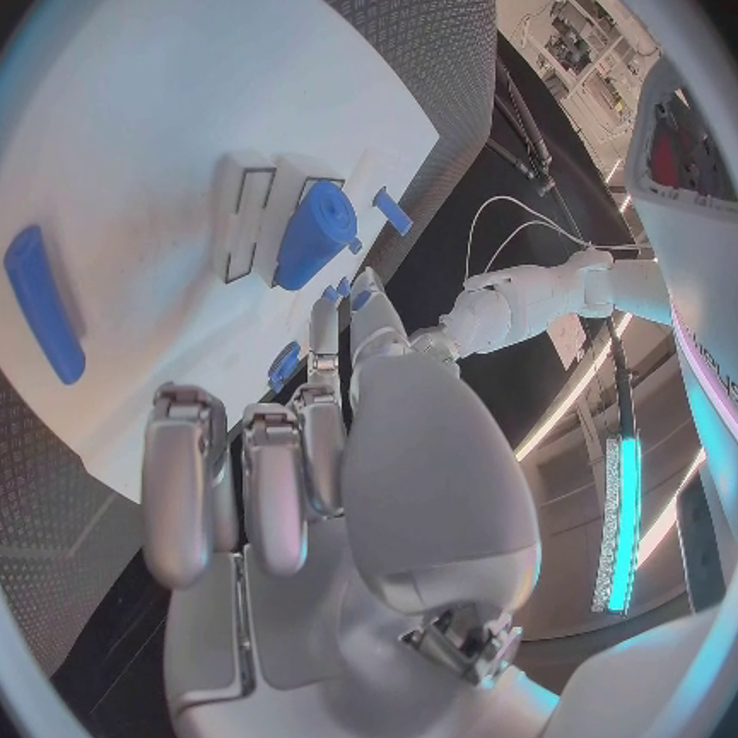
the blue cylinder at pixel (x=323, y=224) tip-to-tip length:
60 mm
